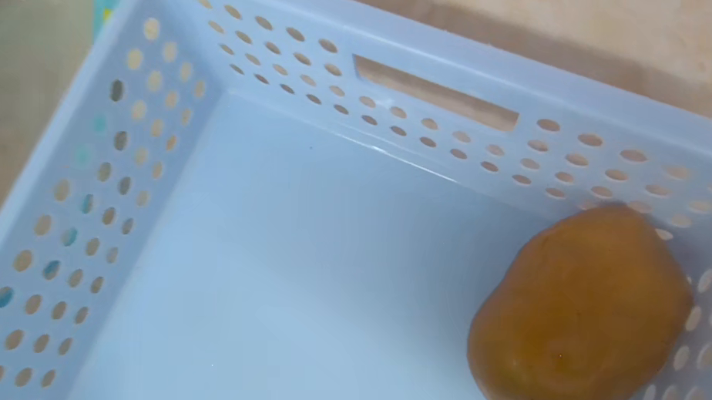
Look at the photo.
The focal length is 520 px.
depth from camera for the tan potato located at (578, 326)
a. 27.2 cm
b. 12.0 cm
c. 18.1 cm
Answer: c
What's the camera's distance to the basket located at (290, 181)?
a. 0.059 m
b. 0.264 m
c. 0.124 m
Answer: b
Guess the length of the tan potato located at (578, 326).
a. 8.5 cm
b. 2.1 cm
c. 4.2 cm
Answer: a
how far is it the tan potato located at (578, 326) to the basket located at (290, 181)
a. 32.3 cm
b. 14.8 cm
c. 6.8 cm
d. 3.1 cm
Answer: b
